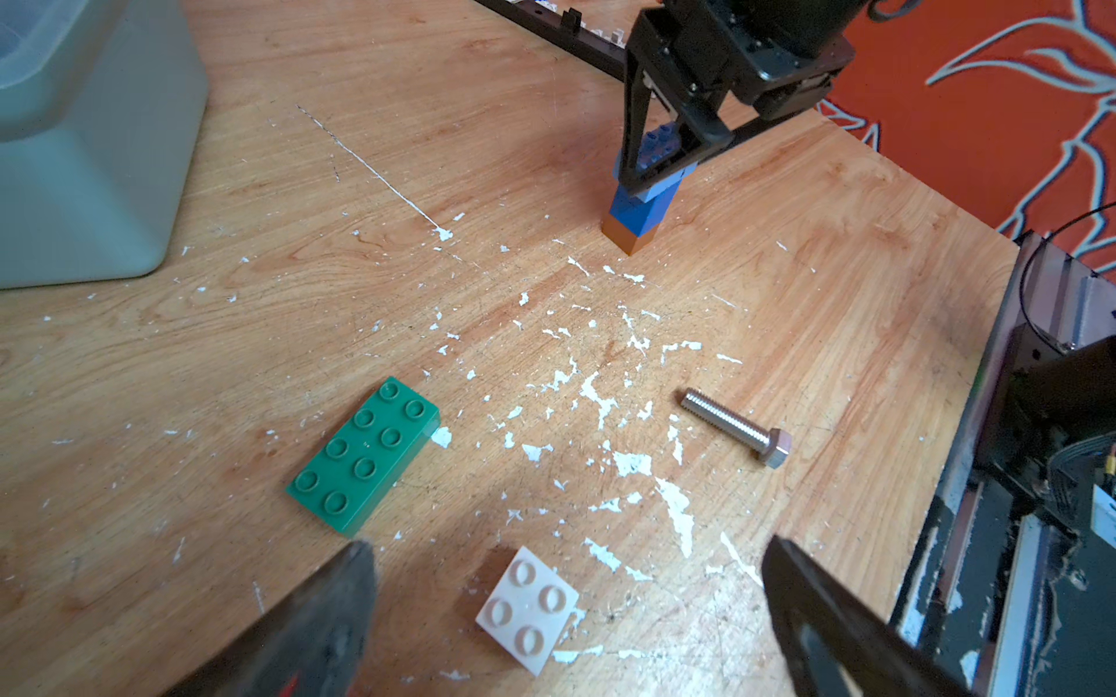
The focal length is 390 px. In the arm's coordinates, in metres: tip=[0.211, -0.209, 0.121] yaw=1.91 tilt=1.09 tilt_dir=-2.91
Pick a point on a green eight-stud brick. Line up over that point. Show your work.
Green eight-stud brick: pixel (343, 485)
Spot straight below the gripper: (523, 586)
Error right in the picture ≈ -0.082 m
Error up in the picture ≈ 0.035 m
Picture right, in the arm's axes = (cos(yaw), sin(yaw)) = (cos(1.91), sin(1.91)) = (-0.333, 0.943)
Picture up, in the arm's axes = (-sin(yaw), cos(yaw)) = (-0.943, -0.333)
Move = error right * picture right + error up * picture up = -0.082 * (-0.333, 0.943) + 0.035 * (-0.943, -0.333) = (-0.006, -0.089) m
Target = tip + move = (0.211, -0.209) + (-0.006, -0.089) = (0.205, -0.298) m
Distance to move = sqrt((-0.006)^2 + (-0.089)^2) = 0.089 m
Lined up already (within 0.02 m)? 0.089 >= 0.02, so no
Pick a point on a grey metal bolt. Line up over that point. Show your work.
Grey metal bolt: pixel (765, 441)
Spot straight below the gripper: (523, 586)
Error right in the picture ≈ 0.141 m
Error up in the picture ≈ 0.072 m
Picture right, in the arm's axes = (cos(yaw), sin(yaw)) = (cos(1.91), sin(1.91)) = (-0.333, 0.943)
Picture up, in the arm's axes = (-sin(yaw), cos(yaw)) = (-0.943, -0.333)
Move = error right * picture right + error up * picture up = 0.141 * (-0.333, 0.943) + 0.072 * (-0.943, -0.333) = (-0.115, 0.109) m
Target = tip + move = (0.211, -0.209) + (-0.115, 0.109) = (0.096, -0.100) m
Distance to move = sqrt((-0.115)^2 + 0.109^2) = 0.158 m
Lined up already (within 0.02 m)? 0.158 >= 0.02, so no
